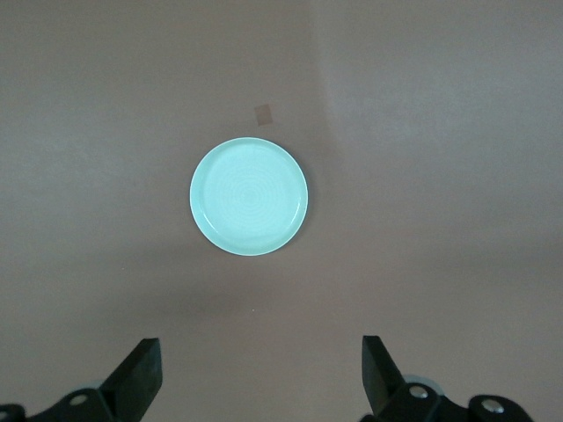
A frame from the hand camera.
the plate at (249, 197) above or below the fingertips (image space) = Above
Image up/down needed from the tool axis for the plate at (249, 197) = Up
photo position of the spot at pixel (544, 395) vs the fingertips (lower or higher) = Lower
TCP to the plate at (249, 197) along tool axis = 15 inches
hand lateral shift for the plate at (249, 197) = 2 inches to the left
